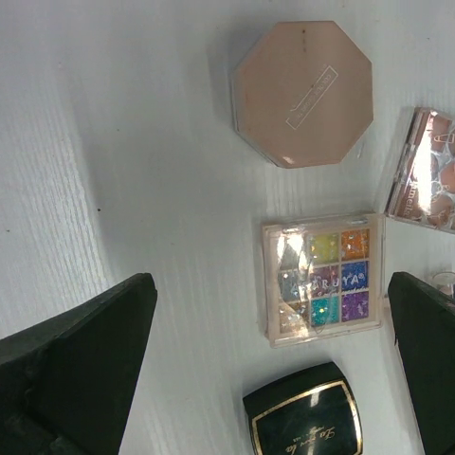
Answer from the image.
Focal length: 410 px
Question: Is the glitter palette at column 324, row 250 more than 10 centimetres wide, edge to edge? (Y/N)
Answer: N

